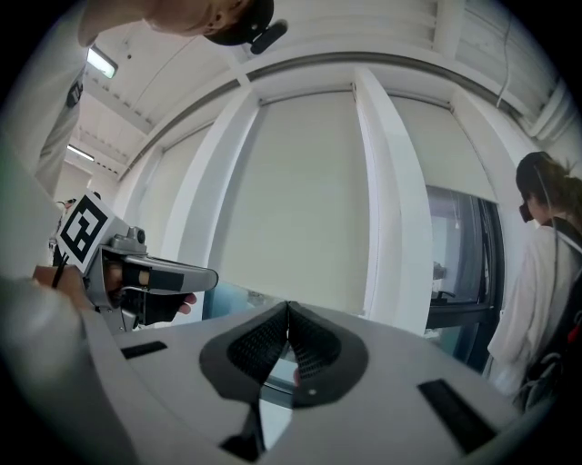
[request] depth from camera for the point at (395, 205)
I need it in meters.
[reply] Close to 0.306 m.
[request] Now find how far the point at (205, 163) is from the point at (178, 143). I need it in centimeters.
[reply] They're about 139.7 cm apart.
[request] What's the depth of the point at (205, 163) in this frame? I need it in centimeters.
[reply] Somewhere near 60.1 cm.
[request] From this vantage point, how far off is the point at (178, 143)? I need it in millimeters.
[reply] Approximately 1257 mm.
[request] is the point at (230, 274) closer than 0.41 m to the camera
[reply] no
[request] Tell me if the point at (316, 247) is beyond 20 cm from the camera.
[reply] yes
